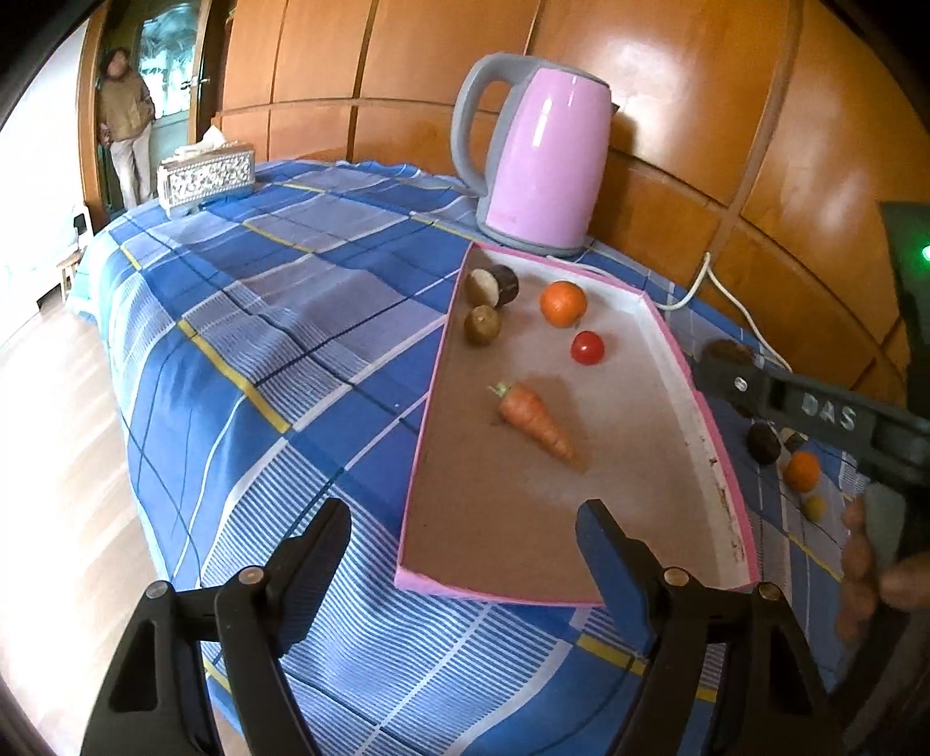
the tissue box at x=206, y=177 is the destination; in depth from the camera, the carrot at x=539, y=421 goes farther
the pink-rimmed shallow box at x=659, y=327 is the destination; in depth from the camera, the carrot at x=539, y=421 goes farther
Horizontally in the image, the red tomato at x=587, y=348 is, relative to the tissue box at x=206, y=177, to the right.
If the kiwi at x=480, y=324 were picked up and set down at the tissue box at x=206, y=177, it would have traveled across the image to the left.
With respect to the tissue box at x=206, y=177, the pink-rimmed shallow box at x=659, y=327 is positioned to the right in the frame.
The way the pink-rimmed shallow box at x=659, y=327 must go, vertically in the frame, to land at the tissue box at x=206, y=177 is up.
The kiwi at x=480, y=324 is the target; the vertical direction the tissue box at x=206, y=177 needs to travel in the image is down.
